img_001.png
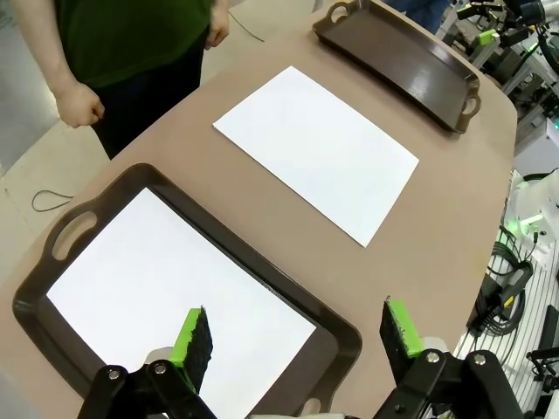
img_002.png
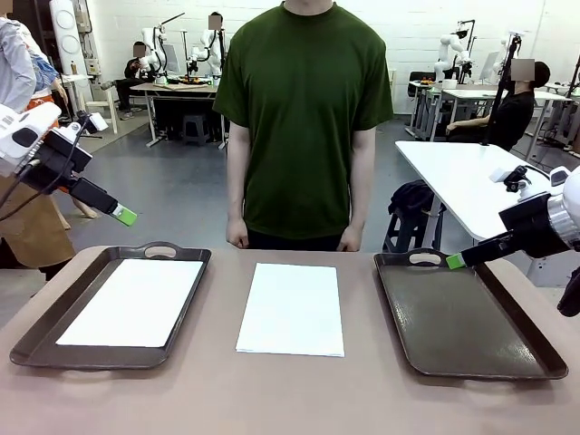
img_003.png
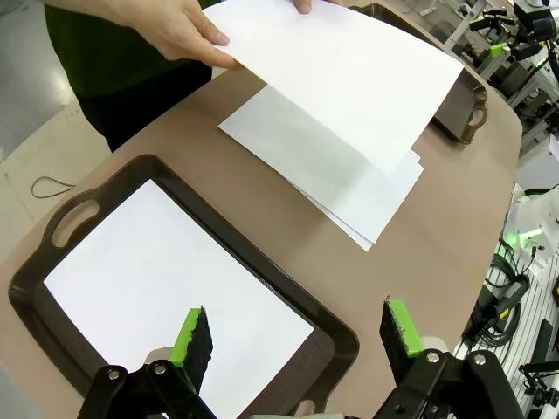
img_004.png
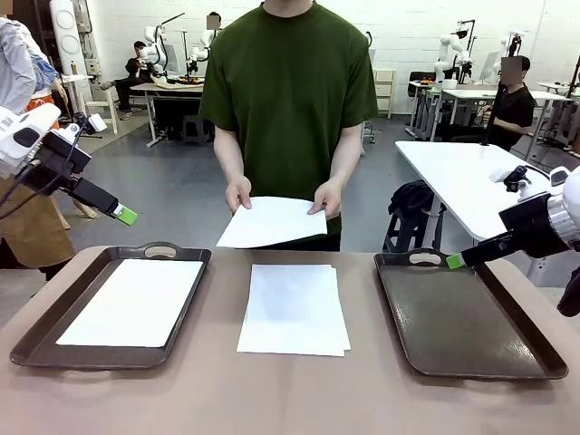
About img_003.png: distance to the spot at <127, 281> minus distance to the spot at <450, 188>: -18.0 cm
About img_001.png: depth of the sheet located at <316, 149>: 49.6 cm
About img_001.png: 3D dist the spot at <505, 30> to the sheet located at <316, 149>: 43.3 cm
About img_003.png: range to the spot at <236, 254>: 40.1 cm
